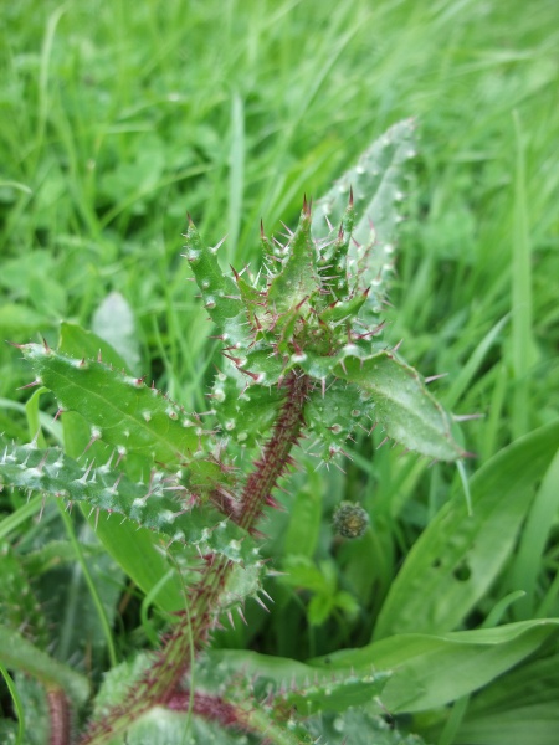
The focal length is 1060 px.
**Question:** Checking: how far is the leaf with white bumps located at (370,206) from my camera right now in cm? Digits only.
**Answer:** 30.9

**Question:** Tell me how wide the green leaf located at (118,407) is. Use cm. Digits only.
**Answer:** 1.7

**Question:** which is nearer, the bristly stem located at (211,577) or the clustered leaf rosette located at (322,320)
**Answer:** clustered leaf rosette

**Question:** Does the width of the leaf with white bumps located at (370,206) exceed 1 centimeter?
**Answer:** Yep

**Question:** distance from camera to the green leaf located at (118,407) in cm? Digits only.
**Answer:** 23.7

